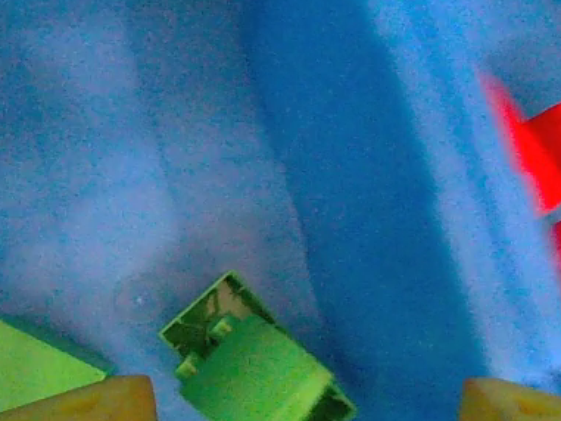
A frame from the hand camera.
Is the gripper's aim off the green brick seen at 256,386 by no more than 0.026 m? nope
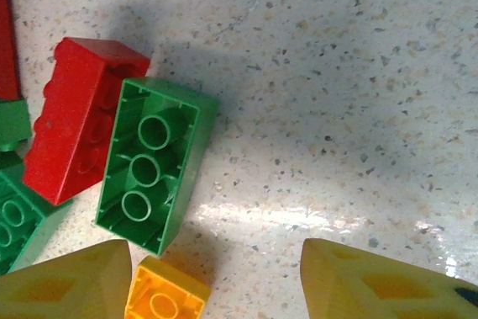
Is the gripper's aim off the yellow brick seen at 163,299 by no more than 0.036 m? nope
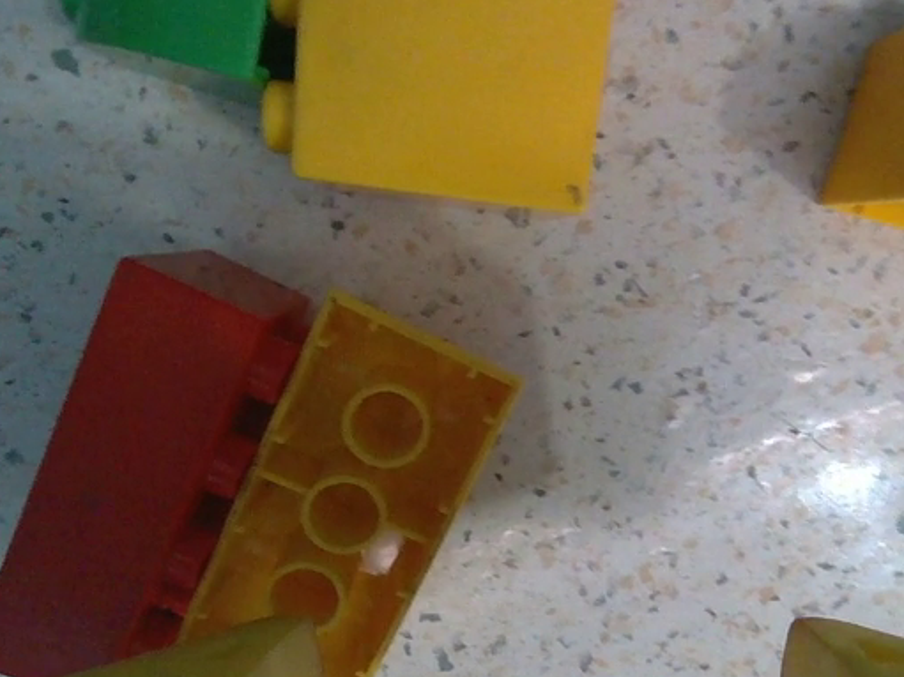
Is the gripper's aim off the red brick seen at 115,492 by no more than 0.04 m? nope
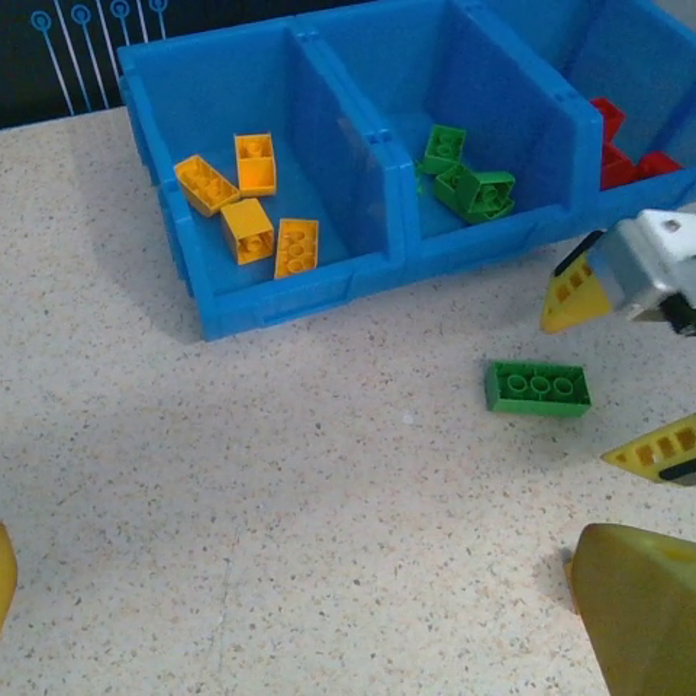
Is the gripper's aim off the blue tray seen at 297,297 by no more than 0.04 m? nope
